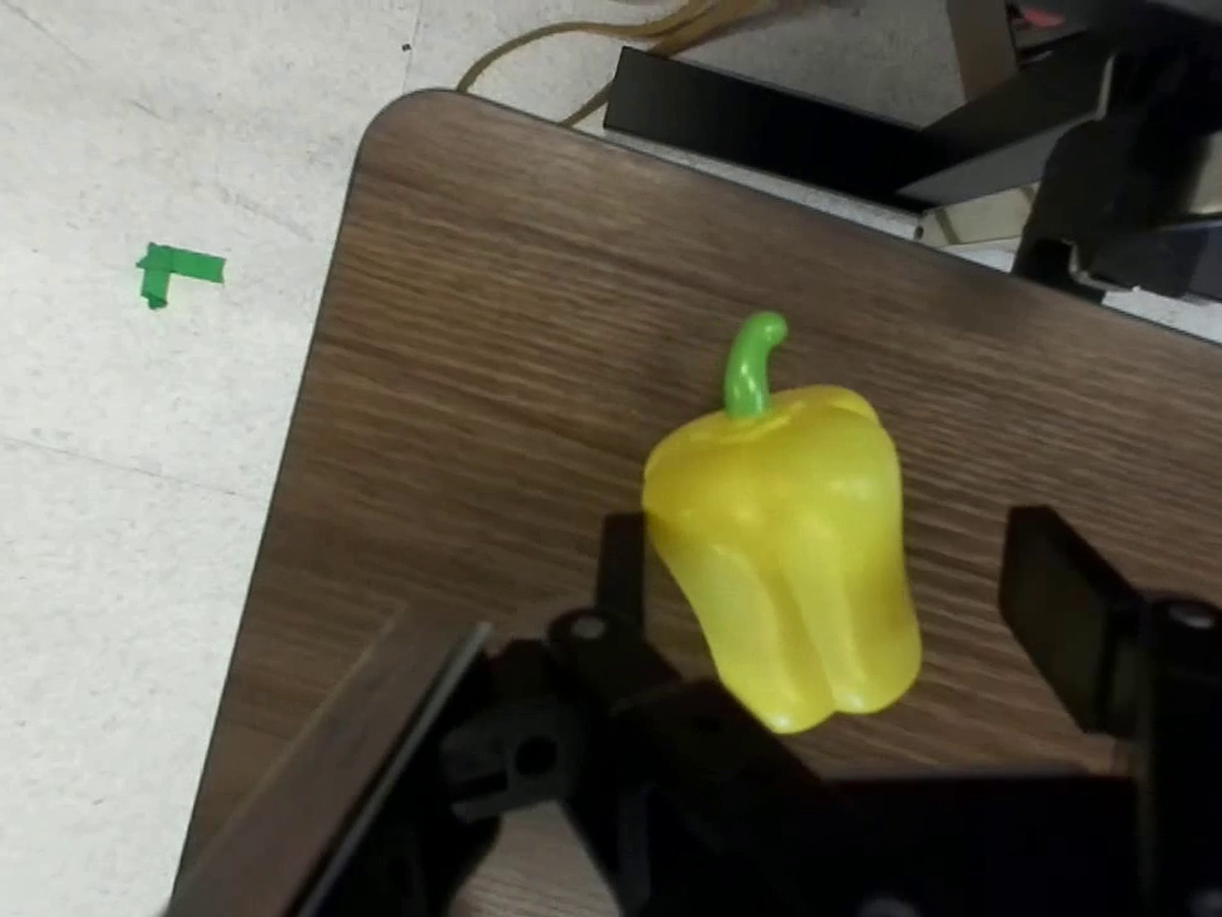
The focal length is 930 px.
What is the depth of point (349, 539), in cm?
19.1
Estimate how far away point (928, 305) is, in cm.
18.8
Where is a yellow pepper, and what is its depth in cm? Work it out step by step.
Position in the image: (773, 479)
Opposite edges: (677, 582), (899, 470)
Size in pixels = sqrt((899 - 677)^2 + (582 - 470)^2) = 249 px
True size: about 4.2 cm
Distance = focal length * true size / size in pixels = 930 * 4.2 / 249 = 15.7 cm
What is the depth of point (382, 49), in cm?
80.5
